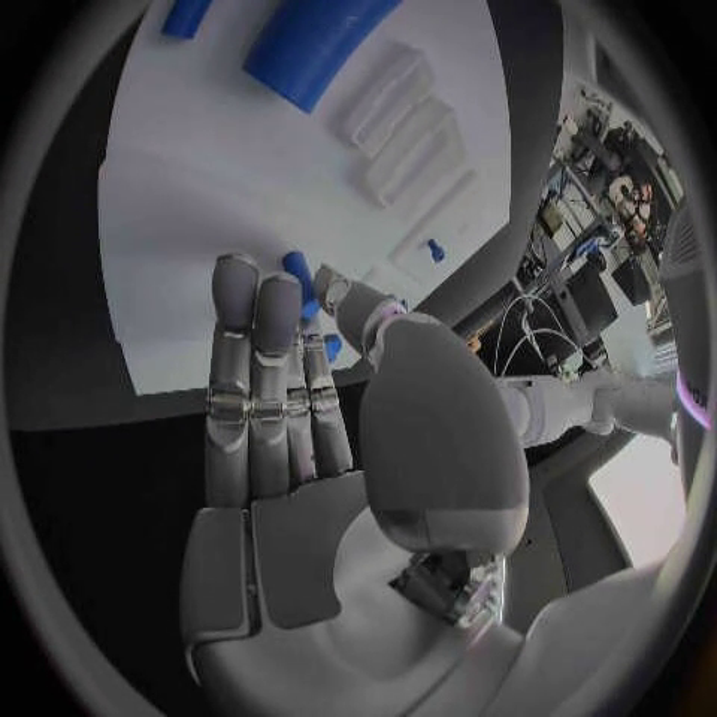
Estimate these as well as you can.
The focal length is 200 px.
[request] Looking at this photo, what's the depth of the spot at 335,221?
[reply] 5.3 inches
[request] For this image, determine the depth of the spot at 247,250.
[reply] 4.5 inches
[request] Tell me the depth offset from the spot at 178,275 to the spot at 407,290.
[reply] 7.0 inches
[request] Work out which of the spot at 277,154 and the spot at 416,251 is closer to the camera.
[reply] the spot at 277,154
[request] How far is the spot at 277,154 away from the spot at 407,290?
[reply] 8.9 inches
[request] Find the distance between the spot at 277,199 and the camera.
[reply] 4.0 inches
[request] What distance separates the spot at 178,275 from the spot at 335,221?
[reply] 4.5 inches
